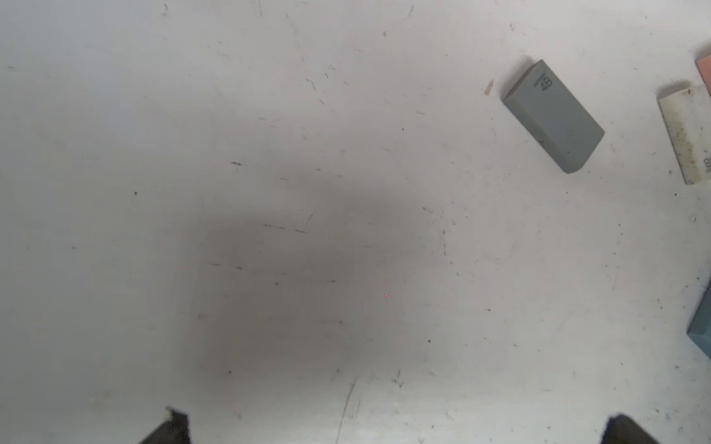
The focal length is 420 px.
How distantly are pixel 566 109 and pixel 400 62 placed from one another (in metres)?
0.08

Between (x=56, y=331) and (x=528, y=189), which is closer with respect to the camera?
(x=56, y=331)

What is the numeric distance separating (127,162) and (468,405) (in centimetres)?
15.1

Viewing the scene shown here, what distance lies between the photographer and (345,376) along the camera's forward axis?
16.0 cm

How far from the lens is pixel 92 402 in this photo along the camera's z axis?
0.14 meters

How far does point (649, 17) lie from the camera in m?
0.21

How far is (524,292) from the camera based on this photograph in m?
0.18

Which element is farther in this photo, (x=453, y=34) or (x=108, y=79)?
(x=453, y=34)

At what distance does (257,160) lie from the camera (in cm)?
16.1

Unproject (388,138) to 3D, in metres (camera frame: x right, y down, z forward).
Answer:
(0.014, -0.032, 0.172)

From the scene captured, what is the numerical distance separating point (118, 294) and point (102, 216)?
0.081 feet

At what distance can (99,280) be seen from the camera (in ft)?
0.48

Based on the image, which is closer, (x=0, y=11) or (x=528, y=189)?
(x=0, y=11)

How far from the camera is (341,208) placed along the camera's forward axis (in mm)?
165

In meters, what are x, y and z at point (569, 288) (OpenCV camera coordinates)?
(0.096, 0.027, 0.183)

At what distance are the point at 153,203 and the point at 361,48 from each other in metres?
0.10

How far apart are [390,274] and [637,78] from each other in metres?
0.16

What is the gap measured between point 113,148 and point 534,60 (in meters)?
0.18

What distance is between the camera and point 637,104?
0.20 meters

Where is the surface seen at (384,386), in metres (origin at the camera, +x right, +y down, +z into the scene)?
(0.012, 0.057, 0.163)

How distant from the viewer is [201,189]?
0.16 meters
